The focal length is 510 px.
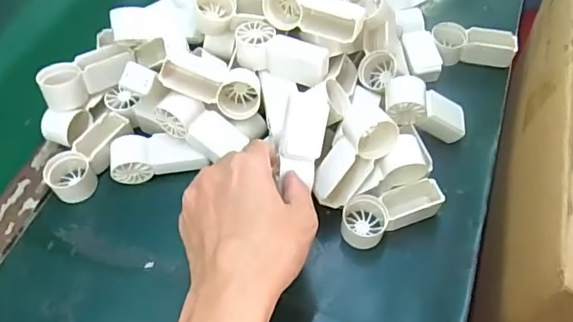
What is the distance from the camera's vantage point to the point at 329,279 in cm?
45.2

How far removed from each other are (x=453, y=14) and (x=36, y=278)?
57.4cm

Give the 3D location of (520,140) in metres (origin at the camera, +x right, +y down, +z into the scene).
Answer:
(0.241, -0.021, 0.513)

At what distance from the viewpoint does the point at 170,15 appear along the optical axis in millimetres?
549

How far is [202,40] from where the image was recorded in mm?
527

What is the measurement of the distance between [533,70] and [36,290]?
1.766 ft

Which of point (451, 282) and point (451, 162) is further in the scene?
point (451, 162)

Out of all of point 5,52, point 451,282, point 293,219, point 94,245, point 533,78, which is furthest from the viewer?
point 5,52

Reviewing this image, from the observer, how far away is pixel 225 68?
496 mm

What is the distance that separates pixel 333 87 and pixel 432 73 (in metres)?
0.139

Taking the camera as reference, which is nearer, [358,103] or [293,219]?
[293,219]

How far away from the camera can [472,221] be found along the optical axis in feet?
1.522

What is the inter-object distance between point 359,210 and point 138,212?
0.211m

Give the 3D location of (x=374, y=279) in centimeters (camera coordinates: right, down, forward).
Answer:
(7.8, 10.5, 44.9)

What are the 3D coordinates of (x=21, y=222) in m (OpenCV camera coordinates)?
(-0.251, 0.058, 0.491)

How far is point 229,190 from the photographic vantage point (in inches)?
13.43

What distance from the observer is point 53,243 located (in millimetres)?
480

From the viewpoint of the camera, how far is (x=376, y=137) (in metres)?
0.446

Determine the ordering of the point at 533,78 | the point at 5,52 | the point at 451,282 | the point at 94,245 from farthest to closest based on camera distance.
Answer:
the point at 5,52 → the point at 533,78 → the point at 94,245 → the point at 451,282

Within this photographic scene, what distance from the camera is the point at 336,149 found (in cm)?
44.1

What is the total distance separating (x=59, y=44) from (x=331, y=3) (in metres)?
0.357

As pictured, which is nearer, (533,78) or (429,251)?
(429,251)

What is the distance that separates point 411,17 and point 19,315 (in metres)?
0.497
